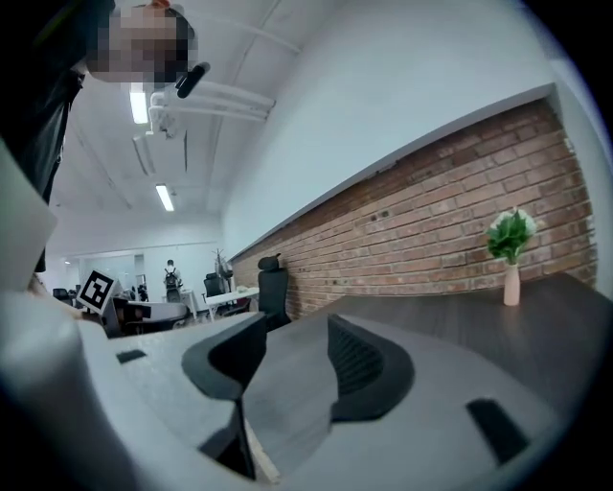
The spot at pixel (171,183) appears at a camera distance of 8.1 feet.
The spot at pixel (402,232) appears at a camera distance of 2.1 feet.
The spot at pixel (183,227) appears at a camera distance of 12.2 feet.
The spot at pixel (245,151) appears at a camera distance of 6.7 feet.
